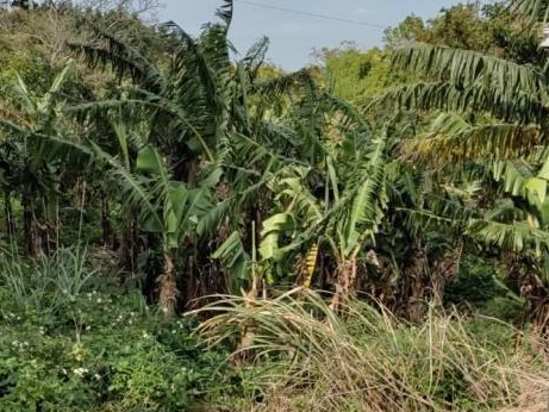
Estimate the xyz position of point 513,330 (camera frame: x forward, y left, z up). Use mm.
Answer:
(6798, -1998, -1046)

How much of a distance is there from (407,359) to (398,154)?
2.63 meters

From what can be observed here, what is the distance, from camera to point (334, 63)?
21.8 m

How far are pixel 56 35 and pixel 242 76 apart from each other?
1421 cm

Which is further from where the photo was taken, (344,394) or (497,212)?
(497,212)

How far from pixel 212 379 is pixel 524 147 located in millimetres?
3281

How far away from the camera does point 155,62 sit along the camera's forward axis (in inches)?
340

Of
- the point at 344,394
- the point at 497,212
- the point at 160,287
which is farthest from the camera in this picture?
the point at 160,287

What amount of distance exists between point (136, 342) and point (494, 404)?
275 cm

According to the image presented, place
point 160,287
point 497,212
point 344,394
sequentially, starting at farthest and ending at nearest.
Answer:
point 160,287 > point 497,212 > point 344,394

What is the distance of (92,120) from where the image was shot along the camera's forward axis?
26.9 feet

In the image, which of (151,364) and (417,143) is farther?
(417,143)

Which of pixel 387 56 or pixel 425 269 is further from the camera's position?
pixel 425 269

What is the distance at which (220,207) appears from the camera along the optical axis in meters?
7.09

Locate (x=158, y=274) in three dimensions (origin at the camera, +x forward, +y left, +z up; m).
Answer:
(8.51, 1.28, -0.76)

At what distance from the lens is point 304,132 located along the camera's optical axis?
7.97m

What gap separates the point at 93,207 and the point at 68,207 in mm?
675

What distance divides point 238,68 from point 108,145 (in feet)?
5.52

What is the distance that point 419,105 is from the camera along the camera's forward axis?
712cm

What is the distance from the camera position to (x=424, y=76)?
7104mm

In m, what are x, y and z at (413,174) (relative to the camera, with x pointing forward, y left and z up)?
(8.04, -1.39, 0.32)

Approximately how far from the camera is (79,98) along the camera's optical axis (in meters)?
9.37

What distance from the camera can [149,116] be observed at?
25.9 ft
